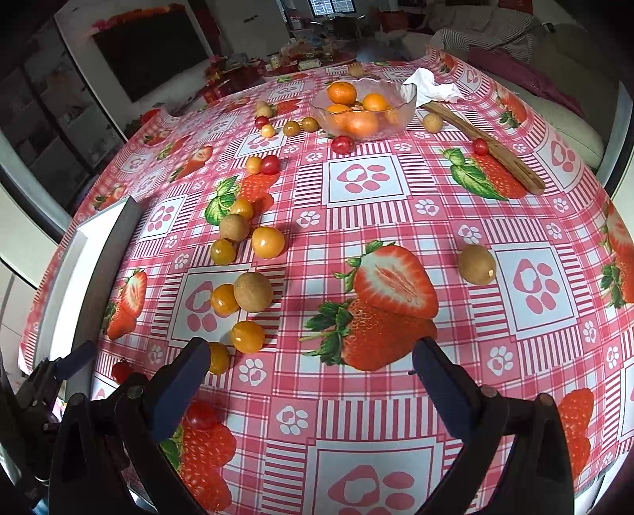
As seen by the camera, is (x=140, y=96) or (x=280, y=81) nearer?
(x=280, y=81)

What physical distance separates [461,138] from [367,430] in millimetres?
300

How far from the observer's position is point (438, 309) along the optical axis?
13.4cm

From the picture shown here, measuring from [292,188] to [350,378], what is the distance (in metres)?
0.175

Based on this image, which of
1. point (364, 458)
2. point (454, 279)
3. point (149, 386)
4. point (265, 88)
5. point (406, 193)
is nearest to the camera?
point (149, 386)

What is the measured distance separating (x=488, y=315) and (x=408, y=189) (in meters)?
0.122

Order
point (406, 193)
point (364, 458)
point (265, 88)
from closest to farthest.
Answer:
point (364, 458)
point (406, 193)
point (265, 88)

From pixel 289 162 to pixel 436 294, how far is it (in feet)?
0.667

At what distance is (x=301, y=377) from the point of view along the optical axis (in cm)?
13.5

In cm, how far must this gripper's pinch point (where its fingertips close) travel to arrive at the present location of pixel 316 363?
2.1

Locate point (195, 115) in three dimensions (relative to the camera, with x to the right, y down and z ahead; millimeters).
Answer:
(-323, -439, 528)

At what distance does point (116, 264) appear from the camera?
9.32 inches

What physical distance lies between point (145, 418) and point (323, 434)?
0.316ft

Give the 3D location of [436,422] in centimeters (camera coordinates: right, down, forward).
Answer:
(6.8, 8.3, 10.1)

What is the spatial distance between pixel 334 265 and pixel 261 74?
13.837 feet

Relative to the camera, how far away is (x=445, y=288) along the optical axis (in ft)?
0.457

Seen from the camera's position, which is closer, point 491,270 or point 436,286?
point 491,270

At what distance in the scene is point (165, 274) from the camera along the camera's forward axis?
0.213 m

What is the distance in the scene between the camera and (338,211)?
0.195 metres

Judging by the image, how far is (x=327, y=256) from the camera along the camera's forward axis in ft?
0.574

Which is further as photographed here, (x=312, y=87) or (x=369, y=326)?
(x=312, y=87)

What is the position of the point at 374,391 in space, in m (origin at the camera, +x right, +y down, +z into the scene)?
(0.035, 0.067, 0.120)

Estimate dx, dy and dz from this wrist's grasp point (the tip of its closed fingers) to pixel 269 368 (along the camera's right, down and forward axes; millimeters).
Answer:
(-27, 25, 14)

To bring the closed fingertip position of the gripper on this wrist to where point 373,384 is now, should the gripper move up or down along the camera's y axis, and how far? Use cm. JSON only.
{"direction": "down", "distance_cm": 2.7}

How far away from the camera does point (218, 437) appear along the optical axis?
4.87 inches

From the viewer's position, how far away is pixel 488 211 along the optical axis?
158 millimetres

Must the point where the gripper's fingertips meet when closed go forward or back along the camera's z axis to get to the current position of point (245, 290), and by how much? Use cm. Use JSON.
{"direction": "forward", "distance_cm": 2.0}
